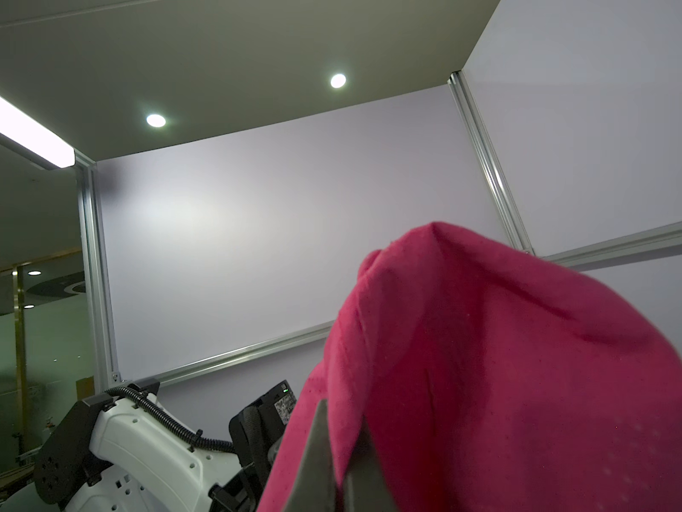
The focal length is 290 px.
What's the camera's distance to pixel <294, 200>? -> Roughly 73.6 cm
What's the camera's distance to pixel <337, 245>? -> Roughly 72.3 cm
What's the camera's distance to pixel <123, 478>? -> Roughly 34.8 cm
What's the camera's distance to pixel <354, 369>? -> Roughly 7.5 cm
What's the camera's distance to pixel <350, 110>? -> Roughly 79.1 cm
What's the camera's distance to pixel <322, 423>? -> Roughly 7.9 cm
